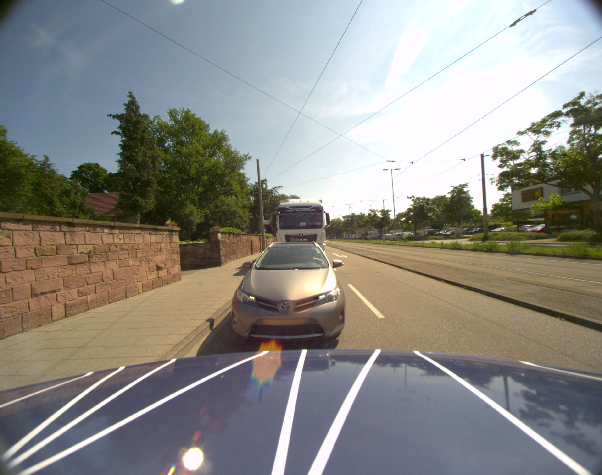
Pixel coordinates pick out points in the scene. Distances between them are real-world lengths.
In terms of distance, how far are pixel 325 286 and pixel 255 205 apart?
34368 mm

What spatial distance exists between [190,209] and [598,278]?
27317mm

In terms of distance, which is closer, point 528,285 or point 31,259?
point 31,259

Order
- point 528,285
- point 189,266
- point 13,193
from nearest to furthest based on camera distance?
1. point 528,285
2. point 189,266
3. point 13,193

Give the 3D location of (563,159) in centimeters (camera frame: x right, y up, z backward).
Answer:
(2227, 661, -1811)

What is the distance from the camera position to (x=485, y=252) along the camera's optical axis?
13276mm

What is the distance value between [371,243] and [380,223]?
2889 cm

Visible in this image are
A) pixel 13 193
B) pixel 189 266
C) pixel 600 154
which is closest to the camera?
pixel 189 266

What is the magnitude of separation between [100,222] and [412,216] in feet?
158

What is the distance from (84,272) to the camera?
4712mm

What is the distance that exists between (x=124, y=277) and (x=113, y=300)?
0.60m

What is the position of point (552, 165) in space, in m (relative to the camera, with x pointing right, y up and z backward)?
(19.58, 5.61, -16.62)

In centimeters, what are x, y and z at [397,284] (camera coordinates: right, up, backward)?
(332, -161, -739)

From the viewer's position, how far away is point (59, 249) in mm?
4264

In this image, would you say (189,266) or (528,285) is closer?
(528,285)

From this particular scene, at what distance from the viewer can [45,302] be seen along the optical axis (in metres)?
3.96

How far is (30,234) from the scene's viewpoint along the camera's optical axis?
152 inches

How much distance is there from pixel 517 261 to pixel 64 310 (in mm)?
15538

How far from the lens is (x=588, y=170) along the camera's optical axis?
17480mm

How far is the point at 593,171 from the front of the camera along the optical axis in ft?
49.1

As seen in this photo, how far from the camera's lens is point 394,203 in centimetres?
2908

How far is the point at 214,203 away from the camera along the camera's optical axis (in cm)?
3137

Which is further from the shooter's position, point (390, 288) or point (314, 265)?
point (390, 288)
